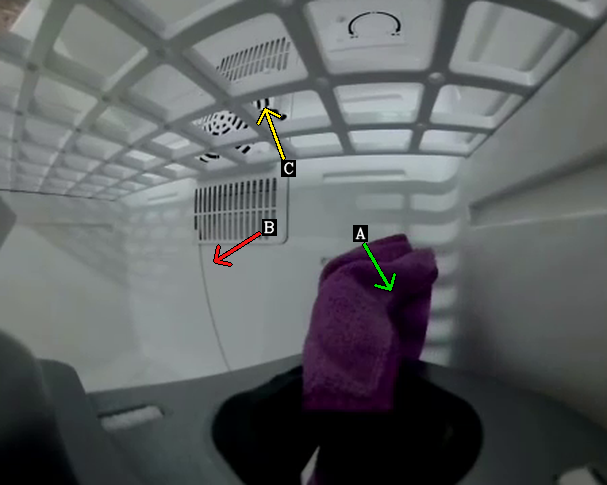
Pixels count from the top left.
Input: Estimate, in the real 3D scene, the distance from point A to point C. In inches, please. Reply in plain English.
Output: Estimated: 5.9 in.
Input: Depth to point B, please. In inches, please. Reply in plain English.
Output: Close to 6.8 in.
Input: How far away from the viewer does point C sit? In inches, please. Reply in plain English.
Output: The camera is 5.6 in from point C.
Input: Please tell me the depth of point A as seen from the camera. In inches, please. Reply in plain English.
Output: About 2.9 in.
